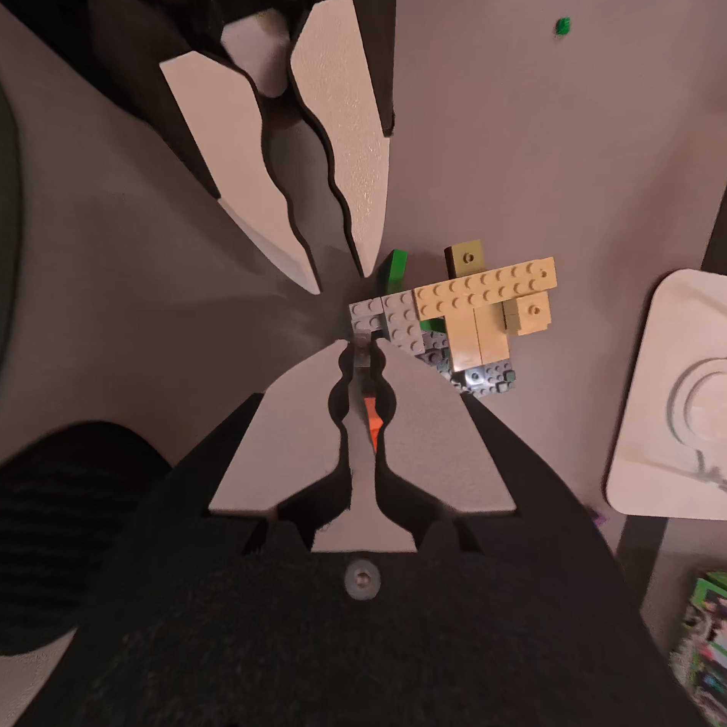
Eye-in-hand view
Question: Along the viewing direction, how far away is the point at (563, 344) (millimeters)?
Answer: I'd estimate 265 millimeters.

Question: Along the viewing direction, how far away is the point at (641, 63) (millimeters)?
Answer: I'd estimate 240 millimeters.

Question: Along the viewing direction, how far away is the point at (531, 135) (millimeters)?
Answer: I'd estimate 238 millimeters.

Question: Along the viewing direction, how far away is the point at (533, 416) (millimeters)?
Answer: I'd estimate 271 millimeters.

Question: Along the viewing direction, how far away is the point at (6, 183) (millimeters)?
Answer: I'd estimate 201 millimeters.

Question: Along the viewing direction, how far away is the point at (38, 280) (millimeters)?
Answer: I'd estimate 212 millimeters.

